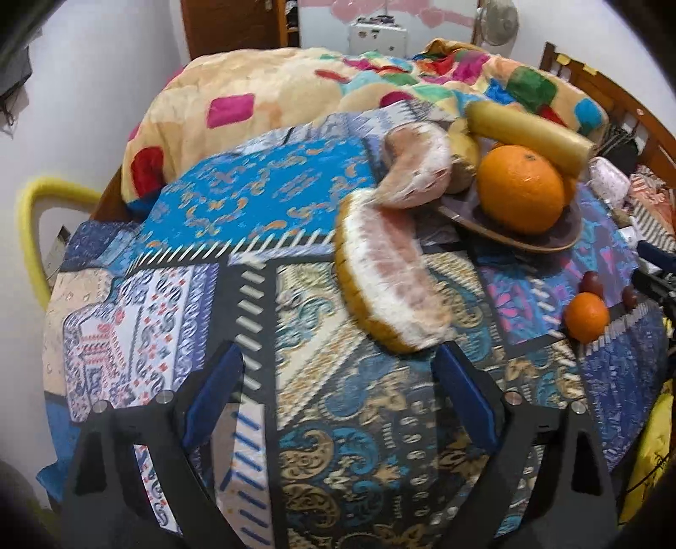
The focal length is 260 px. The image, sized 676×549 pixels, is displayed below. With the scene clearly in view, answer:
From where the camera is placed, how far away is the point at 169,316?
0.131m

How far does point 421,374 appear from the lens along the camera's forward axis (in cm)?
11.4

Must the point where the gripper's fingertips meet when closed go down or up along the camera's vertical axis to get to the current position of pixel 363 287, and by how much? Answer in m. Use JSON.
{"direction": "up", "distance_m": 0.027}

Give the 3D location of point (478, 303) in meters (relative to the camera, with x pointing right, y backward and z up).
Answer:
(0.080, -0.134, -0.018)

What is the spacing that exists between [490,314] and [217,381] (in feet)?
0.465

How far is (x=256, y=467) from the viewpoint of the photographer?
0.088 m

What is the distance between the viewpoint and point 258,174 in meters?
0.204

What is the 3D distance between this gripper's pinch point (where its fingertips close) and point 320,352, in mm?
13

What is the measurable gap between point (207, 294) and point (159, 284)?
0.042 m

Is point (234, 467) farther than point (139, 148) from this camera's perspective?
No

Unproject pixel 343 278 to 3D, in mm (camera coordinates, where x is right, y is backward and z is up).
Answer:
(2, -131, -3)

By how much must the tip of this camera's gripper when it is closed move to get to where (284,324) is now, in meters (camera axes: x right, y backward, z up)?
(-0.028, 0.000, 0.008)

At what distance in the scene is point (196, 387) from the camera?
0.074 m

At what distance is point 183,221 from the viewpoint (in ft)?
0.586

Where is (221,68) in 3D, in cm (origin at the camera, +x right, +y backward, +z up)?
(-27.6, -42.0, 47.6)

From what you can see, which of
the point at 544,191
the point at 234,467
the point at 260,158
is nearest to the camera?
the point at 234,467

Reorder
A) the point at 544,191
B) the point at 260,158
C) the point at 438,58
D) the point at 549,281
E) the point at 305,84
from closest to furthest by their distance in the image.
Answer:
the point at 544,191 < the point at 549,281 < the point at 260,158 < the point at 305,84 < the point at 438,58

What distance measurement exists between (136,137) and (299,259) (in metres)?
0.561

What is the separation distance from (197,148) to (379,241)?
0.433 m

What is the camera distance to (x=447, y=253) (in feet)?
0.511

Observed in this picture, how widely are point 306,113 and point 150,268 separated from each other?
1.176 ft

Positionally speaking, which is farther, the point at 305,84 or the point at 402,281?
the point at 305,84

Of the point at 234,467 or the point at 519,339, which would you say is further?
the point at 519,339

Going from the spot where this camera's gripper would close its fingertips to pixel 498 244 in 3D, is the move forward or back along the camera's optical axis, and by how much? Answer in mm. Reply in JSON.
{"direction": "forward", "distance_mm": 28}

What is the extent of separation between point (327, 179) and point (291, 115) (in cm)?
26.8

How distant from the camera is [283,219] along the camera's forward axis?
0.569 ft

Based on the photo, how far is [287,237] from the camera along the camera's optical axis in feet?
0.539
